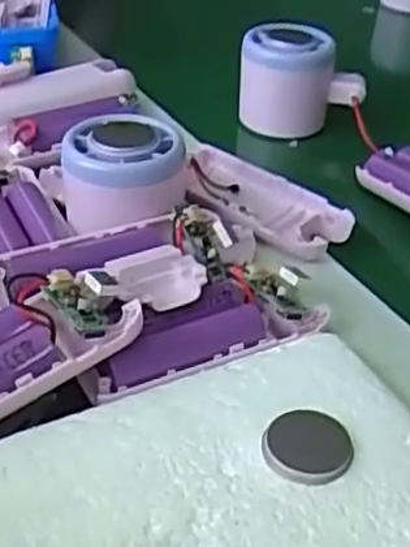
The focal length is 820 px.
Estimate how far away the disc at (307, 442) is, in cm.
28.0
